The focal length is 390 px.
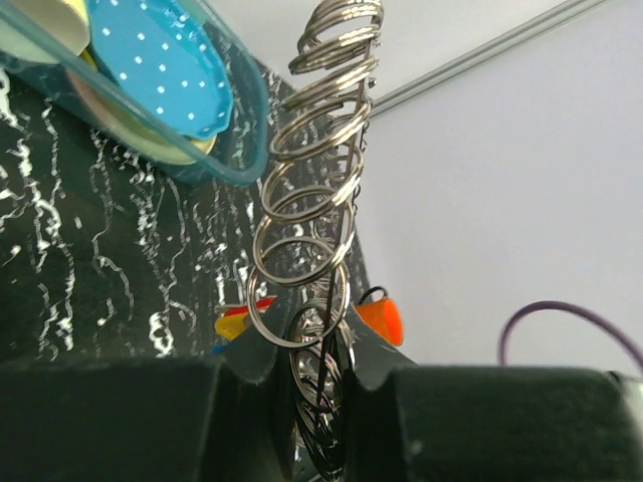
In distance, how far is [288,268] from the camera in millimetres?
637

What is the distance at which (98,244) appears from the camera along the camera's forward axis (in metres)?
0.37

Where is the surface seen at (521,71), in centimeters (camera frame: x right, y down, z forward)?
(42.6, -37.0, 83.0)

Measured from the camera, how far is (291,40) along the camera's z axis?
0.74 m

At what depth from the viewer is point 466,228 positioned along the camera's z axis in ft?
2.78

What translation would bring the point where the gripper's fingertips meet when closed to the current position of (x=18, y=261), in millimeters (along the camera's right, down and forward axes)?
(-242, -6, 161)

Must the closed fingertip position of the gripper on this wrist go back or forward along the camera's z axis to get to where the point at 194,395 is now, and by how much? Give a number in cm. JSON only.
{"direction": "back", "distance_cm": 11.2}

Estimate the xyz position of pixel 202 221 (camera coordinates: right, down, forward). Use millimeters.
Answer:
(-155, -30, 502)

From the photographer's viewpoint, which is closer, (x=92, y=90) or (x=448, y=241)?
(x=92, y=90)

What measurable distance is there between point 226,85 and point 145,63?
0.12 metres

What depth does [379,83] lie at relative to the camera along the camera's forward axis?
923 millimetres

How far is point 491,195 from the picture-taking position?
2.721 feet

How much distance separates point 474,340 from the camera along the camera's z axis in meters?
0.81

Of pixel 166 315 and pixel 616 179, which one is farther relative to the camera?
pixel 616 179

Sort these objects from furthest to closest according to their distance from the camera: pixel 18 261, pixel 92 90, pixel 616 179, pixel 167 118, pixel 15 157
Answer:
pixel 616 179, pixel 167 118, pixel 92 90, pixel 15 157, pixel 18 261

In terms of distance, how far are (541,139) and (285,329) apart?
0.86 meters

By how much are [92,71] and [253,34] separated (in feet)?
1.51

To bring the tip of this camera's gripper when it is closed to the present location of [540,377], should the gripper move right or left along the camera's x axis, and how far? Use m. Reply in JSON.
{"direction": "right", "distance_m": 0.021}

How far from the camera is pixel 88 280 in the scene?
354mm

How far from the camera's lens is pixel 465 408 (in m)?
0.03

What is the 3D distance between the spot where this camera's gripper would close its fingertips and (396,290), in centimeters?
77.9

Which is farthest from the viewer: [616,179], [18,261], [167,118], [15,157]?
[616,179]

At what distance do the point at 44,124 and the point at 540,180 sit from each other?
2.688 ft

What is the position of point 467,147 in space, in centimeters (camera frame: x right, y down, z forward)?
(32.2, -21.7, 86.8)

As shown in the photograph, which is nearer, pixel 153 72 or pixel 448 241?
pixel 153 72

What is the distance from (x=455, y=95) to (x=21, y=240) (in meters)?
0.87

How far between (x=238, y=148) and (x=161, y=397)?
547 millimetres
